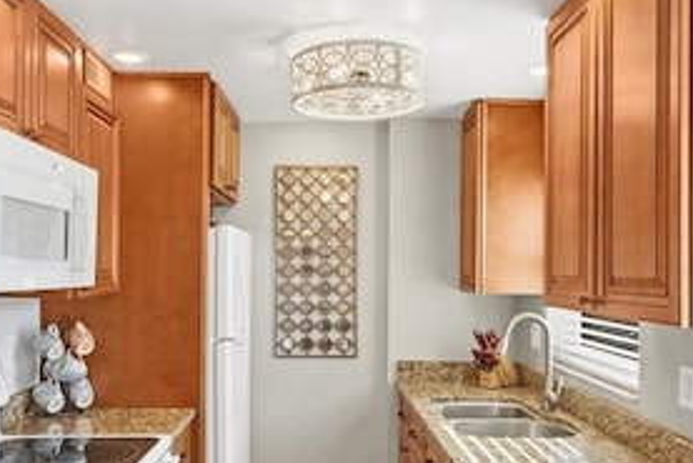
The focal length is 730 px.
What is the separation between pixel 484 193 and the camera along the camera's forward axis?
11.7 feet

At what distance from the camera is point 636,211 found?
173cm

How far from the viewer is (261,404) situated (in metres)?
4.07

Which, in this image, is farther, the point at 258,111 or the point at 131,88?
the point at 258,111

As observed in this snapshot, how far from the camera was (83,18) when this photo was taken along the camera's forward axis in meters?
2.45

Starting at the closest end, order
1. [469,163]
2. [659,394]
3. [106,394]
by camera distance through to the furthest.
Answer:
[659,394] < [106,394] < [469,163]

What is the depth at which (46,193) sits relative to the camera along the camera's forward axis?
2101 millimetres

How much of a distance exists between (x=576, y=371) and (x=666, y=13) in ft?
6.08

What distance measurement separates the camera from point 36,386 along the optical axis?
2.91 metres

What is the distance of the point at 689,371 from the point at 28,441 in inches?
83.6

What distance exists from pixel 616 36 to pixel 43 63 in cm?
169

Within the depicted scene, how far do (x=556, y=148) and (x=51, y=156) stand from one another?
1526 millimetres

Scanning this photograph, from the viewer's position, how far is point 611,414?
261cm

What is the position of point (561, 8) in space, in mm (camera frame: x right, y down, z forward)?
(646, -667, 2253)

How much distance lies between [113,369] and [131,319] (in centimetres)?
23

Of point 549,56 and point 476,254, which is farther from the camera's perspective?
point 476,254

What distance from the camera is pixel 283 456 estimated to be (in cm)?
406

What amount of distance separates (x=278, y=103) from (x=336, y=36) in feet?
4.06

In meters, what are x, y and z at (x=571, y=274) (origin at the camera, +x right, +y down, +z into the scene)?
(0.65, 0.13, 2.14)

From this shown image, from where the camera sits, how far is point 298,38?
8.42 feet

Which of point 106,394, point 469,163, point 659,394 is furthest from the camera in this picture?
point 469,163

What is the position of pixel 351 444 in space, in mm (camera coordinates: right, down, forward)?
(25, 1210, 4070)
